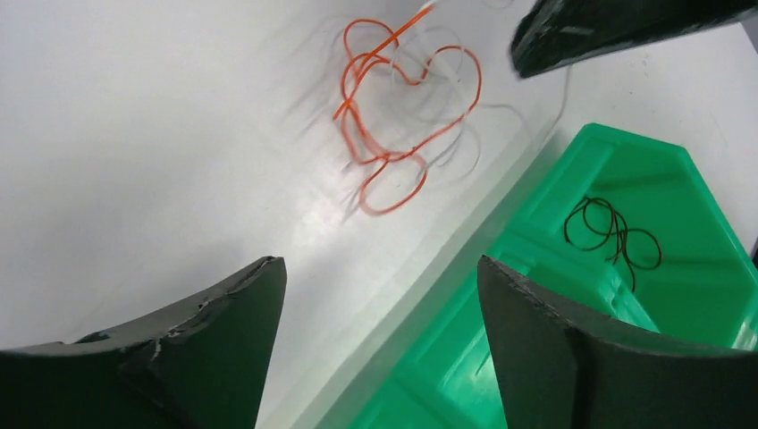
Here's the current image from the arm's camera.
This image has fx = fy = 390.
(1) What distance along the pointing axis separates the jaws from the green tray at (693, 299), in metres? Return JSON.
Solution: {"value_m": 0.07}
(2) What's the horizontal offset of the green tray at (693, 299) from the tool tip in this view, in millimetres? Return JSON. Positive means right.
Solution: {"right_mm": 255}
